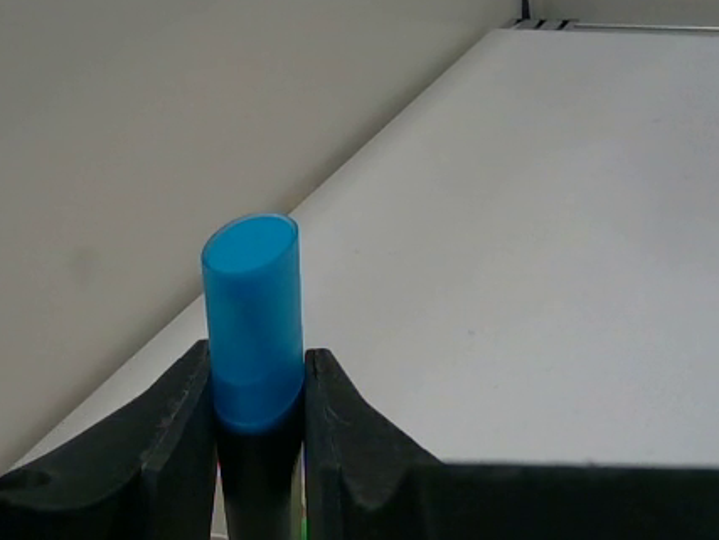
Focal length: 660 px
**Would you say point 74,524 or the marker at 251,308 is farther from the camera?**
the marker at 251,308

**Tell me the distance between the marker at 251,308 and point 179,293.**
16.8 inches

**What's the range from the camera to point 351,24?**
24.3 inches

